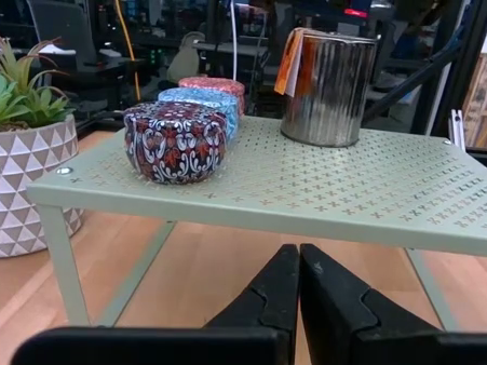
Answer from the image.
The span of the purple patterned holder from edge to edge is 0.055 m.
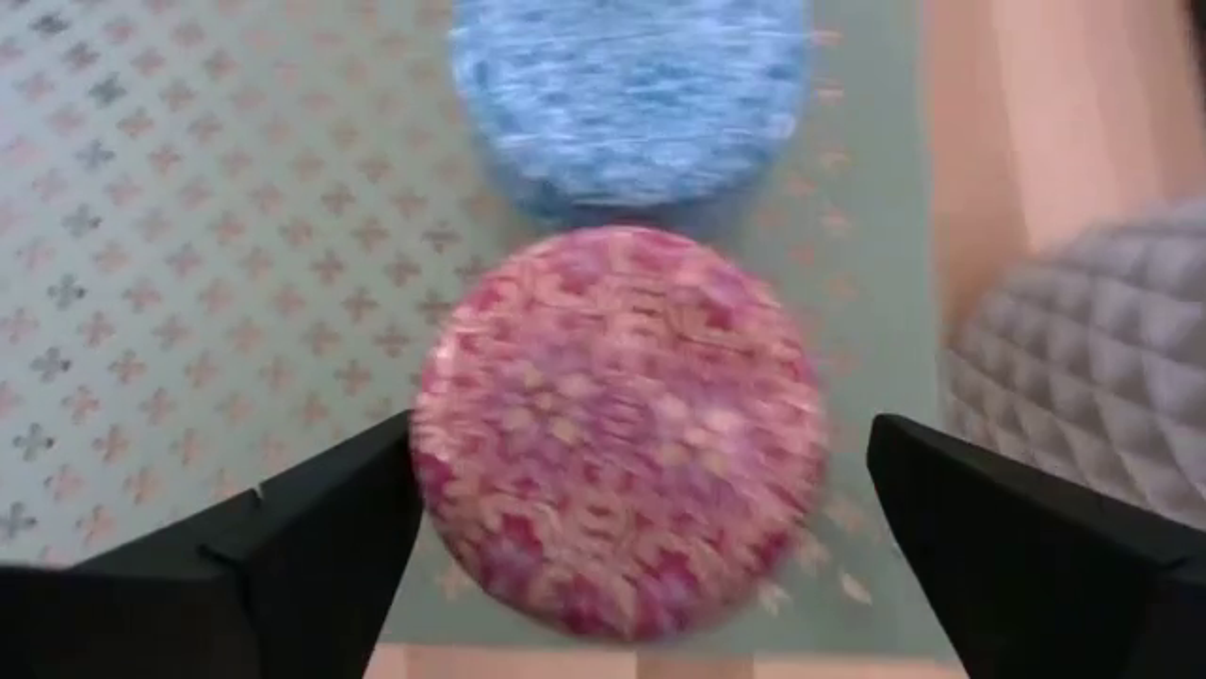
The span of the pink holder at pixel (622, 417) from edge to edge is 0.060 m.
